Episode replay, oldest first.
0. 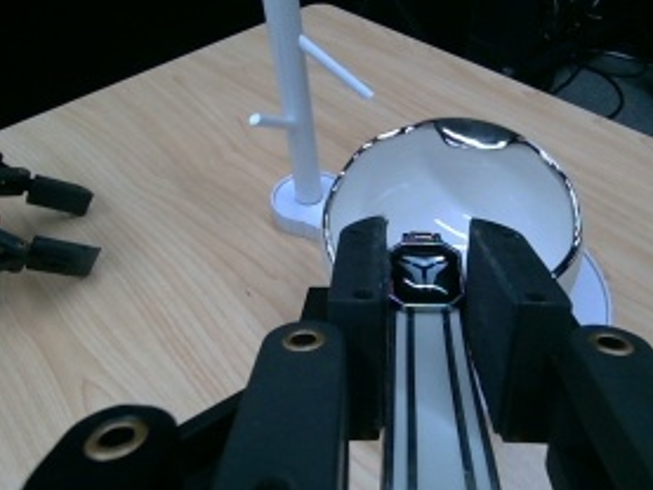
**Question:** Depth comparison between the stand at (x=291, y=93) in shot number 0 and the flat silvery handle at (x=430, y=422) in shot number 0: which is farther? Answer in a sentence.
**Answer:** I think the stand.

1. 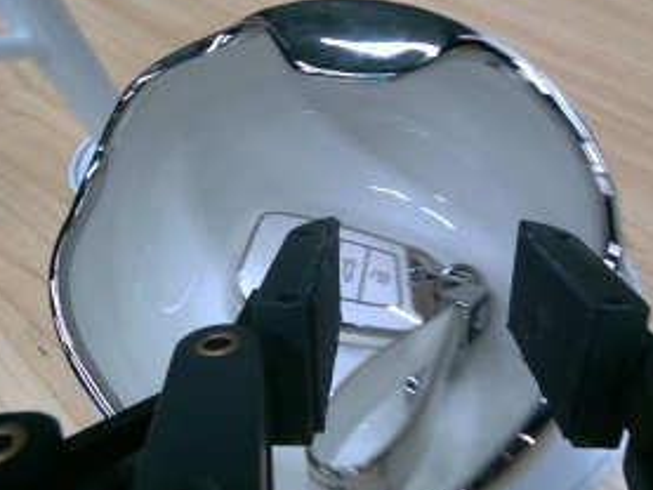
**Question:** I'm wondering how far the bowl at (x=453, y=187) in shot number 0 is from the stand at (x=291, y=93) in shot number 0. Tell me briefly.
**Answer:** 0.117m

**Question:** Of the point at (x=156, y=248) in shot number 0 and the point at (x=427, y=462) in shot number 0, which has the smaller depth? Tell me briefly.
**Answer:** the point at (x=427, y=462) in shot number 0

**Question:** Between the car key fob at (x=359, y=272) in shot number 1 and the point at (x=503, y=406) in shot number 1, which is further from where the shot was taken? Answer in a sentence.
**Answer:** The car key fob at (x=359, y=272) in shot number 1 is deeper.

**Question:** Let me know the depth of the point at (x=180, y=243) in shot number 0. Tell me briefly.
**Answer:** Roughly 0.392m from the viewpoint.

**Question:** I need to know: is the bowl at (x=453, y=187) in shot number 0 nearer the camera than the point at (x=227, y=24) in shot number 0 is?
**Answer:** yes

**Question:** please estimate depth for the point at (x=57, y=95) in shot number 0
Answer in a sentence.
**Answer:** I'd estimate 0.937m.

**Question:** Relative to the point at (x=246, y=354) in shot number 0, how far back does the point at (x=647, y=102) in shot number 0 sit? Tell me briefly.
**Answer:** Approximately 1.199m.

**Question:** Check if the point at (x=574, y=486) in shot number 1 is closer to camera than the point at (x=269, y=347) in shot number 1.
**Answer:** no

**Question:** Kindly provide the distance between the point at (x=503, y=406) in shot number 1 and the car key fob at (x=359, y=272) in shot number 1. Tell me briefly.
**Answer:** roughly 0.063m

